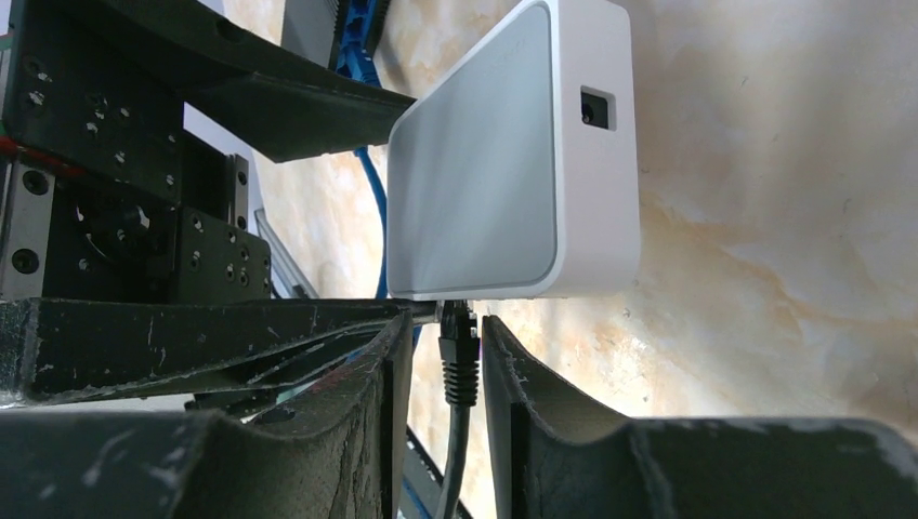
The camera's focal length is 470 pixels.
Say how far the tool tip is from the plug @ x=457, y=362. Answer in millimeters.
Answer:
12
